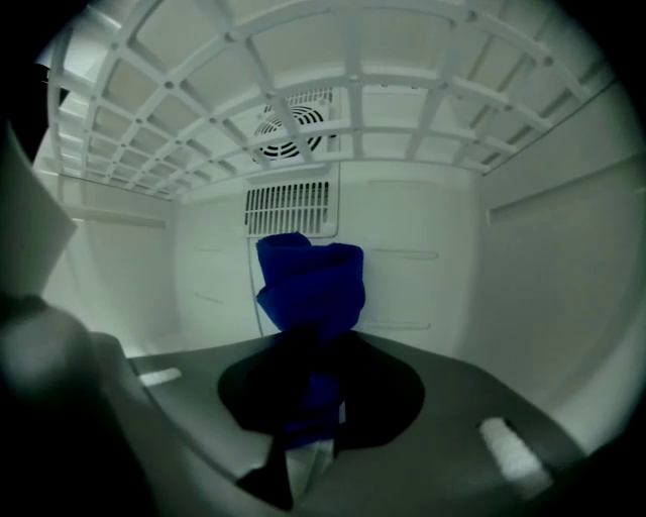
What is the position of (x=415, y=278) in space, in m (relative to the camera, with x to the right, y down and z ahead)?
(0.071, 0.018, 0.111)

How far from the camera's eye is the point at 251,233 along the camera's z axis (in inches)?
5.75

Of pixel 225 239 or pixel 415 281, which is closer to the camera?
pixel 415 281

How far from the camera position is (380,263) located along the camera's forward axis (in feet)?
0.391

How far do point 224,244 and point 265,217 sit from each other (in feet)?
0.201

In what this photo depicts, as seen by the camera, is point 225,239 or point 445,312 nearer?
point 445,312

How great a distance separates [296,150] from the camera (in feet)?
0.373

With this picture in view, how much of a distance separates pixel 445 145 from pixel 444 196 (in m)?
0.044

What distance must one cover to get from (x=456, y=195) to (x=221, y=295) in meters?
0.260

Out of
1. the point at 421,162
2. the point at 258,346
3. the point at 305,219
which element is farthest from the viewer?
the point at 305,219

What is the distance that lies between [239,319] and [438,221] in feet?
0.710

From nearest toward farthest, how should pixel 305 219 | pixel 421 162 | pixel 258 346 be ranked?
pixel 258 346 < pixel 421 162 < pixel 305 219

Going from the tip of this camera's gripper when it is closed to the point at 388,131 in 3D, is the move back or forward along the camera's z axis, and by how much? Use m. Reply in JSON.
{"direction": "back", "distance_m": 0.039}

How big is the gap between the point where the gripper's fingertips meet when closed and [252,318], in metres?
0.081

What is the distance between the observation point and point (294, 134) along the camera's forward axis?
0.075 m

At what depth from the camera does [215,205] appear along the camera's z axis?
158 mm

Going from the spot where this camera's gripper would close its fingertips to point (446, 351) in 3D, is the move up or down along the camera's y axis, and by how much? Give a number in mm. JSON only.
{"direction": "down", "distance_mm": 31}

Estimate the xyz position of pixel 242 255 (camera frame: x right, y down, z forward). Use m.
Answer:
(-0.087, 0.000, 0.148)

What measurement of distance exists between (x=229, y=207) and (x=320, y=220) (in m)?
0.110

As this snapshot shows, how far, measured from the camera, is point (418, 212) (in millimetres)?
113

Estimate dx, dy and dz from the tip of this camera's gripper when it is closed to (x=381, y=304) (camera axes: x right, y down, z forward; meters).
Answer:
(0.052, -0.013, 0.011)

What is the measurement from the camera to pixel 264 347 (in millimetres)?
71

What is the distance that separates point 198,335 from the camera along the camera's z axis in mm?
162

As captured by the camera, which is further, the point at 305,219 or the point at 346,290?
the point at 305,219

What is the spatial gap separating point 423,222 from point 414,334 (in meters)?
0.093

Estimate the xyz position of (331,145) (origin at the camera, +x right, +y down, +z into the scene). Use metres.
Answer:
(0.005, -0.092, 0.111)

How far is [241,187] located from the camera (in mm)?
151
